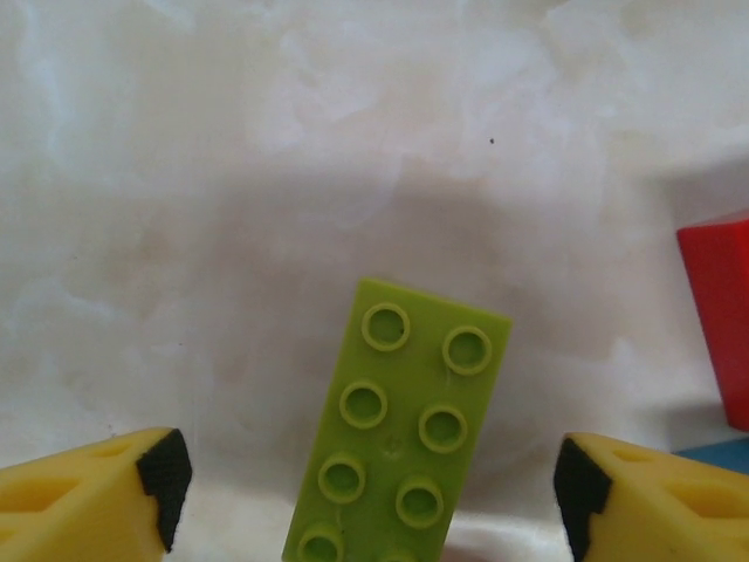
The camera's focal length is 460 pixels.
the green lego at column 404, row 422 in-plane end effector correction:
Right: 0.006m, then up: 0.010m
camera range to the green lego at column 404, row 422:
0.088m
